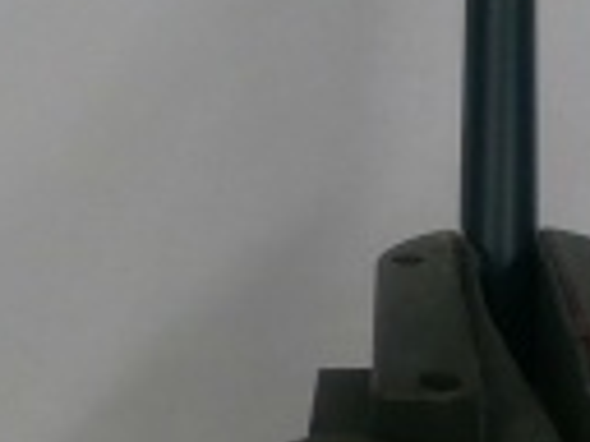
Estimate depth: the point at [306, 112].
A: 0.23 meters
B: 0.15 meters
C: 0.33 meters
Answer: B: 0.15 meters
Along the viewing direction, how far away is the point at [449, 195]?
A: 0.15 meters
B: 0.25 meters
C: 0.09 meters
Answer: A: 0.15 meters
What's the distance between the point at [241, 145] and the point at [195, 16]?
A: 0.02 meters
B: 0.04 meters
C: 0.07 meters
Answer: A: 0.02 meters
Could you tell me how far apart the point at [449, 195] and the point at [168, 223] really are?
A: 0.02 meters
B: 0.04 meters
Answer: B: 0.04 meters
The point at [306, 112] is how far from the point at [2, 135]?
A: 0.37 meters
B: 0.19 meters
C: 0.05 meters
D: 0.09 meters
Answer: C: 0.05 meters
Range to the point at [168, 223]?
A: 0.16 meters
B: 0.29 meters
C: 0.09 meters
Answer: A: 0.16 meters
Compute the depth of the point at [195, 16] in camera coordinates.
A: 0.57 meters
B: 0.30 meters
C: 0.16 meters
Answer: C: 0.16 meters
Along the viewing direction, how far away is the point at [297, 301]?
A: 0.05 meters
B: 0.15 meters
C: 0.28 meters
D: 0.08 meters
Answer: B: 0.15 meters
